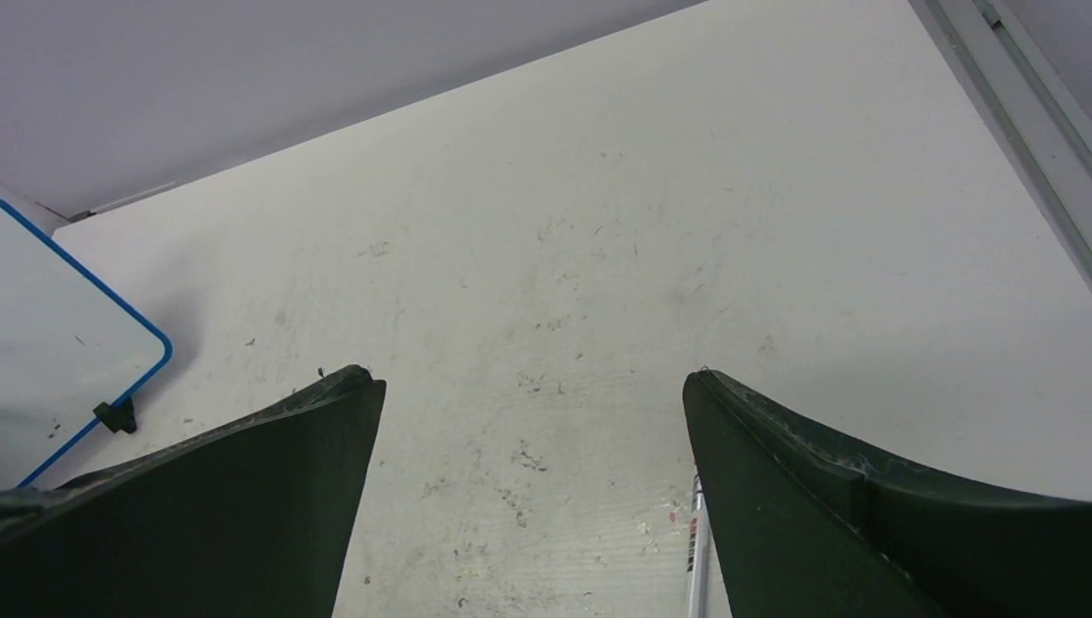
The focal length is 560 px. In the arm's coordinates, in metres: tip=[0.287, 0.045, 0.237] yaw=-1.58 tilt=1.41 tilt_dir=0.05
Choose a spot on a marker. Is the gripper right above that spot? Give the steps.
Marker: pixel (696, 550)
Where the gripper would land: (677, 520)
Offset right in the image ≈ 0.009 m
Offset up in the image ≈ -0.018 m
Image right, in the arm's axes = (cos(yaw), sin(yaw)) = (cos(-1.58), sin(-1.58)) = (-0.009, -1.000)
Image up, in the arm's axes = (-sin(yaw), cos(yaw)) = (1.000, -0.009)
Move = offset right · image right + offset up · image up = 0.009 · (-0.009, -1.000) + (-0.018) · (1.000, -0.009) = (-0.018, -0.009) m
Target = tip + move = (0.287, 0.045) + (-0.018, -0.009) = (0.269, 0.036) m
Length of the move = √((-0.018)² + (-0.009)²) = 0.02012 m
Lined up (within 0.02 m)? 0.02012 ≥ 0.02, so no
